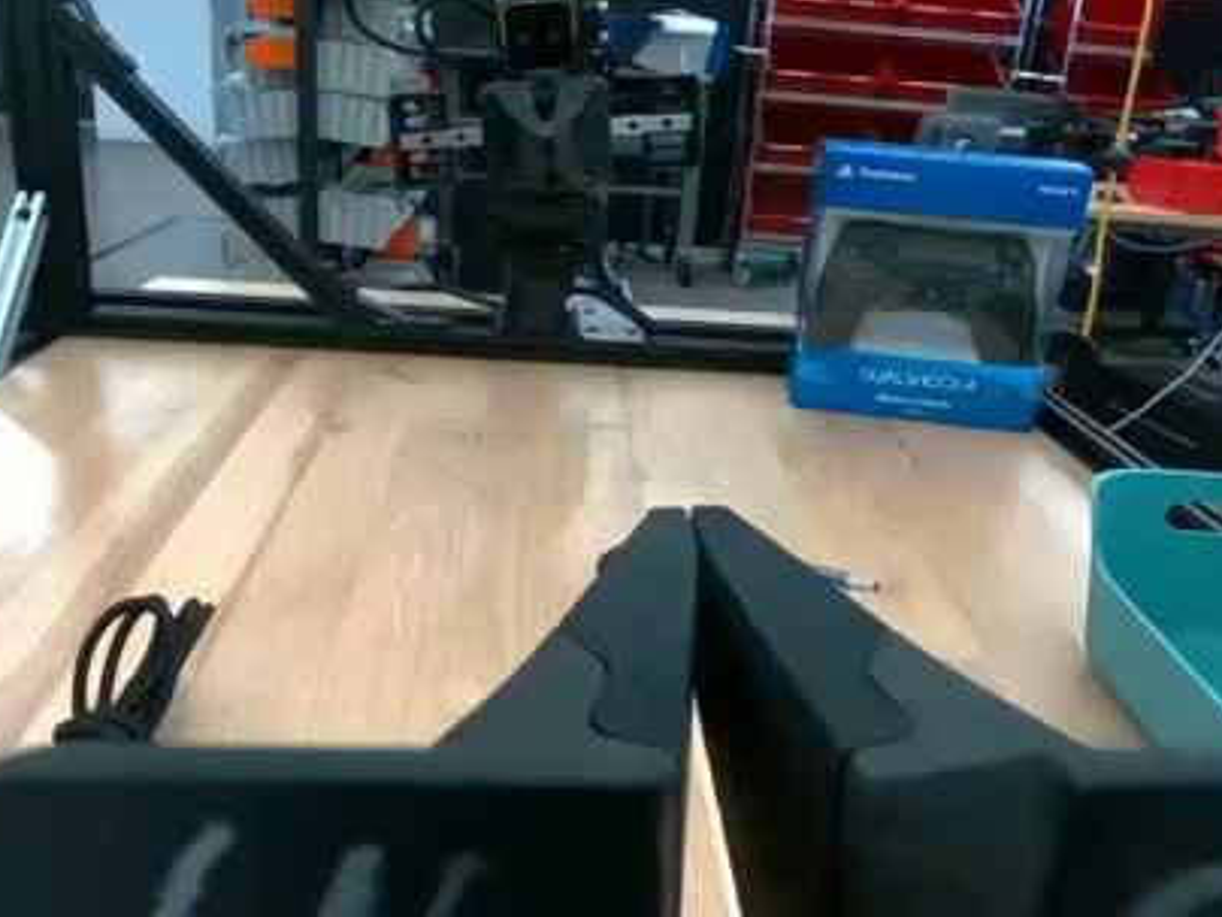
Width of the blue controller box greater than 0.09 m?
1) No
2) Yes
2
